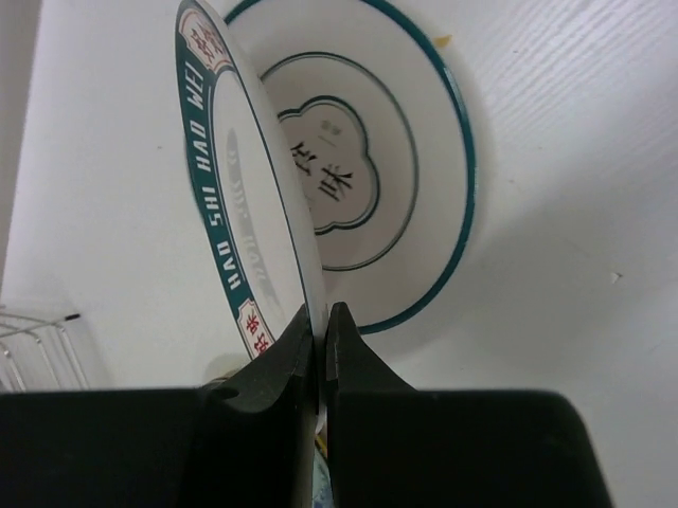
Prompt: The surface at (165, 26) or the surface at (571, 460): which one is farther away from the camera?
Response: surface at (165, 26)

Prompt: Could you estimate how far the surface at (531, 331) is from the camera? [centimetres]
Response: 19.6

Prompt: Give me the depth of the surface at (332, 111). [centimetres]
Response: 20.9

